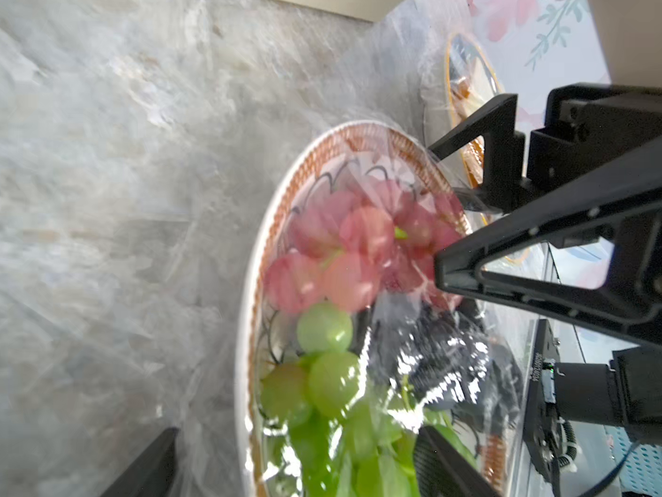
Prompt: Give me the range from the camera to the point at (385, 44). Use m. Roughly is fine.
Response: 0.26 meters

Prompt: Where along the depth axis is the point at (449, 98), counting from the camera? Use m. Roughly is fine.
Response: 0.24 meters

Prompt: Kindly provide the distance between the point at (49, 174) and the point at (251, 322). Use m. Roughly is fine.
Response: 0.07 meters

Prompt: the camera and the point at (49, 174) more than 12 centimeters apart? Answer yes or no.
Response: No

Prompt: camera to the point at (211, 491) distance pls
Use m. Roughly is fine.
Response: 0.10 meters

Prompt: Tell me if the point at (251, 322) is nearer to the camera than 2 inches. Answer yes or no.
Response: No

